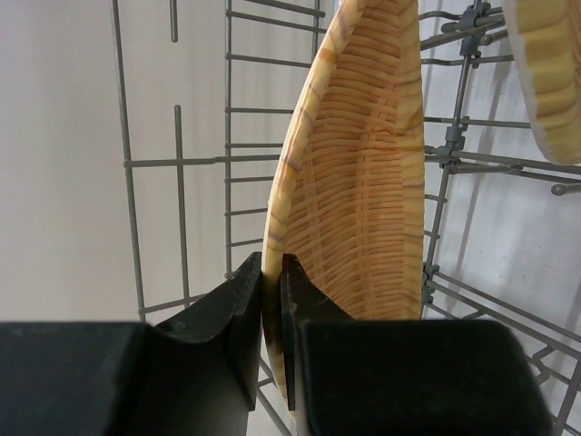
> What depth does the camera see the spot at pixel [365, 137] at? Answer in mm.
157 millimetres.
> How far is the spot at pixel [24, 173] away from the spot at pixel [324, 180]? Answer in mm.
298 millimetres.
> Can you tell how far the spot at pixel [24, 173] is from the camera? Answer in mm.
313 millimetres.
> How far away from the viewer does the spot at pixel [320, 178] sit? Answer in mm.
154 millimetres.
